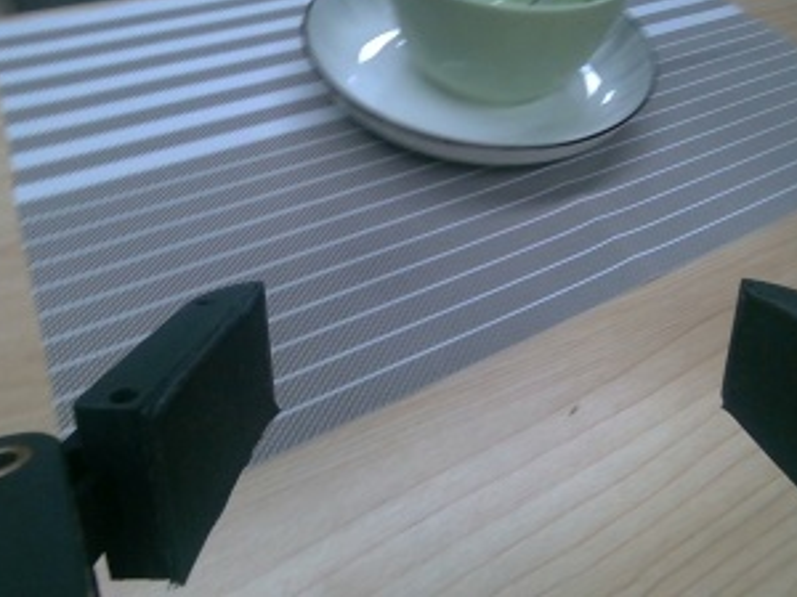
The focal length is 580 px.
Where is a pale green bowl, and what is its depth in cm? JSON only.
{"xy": [500, 46], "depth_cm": 24.6}
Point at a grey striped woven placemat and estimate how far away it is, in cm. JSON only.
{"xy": [203, 181], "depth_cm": 25.8}
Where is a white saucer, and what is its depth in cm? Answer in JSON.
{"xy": [540, 131], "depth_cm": 28.8}
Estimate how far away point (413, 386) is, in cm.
20.7
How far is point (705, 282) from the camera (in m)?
0.248
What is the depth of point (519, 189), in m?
0.272
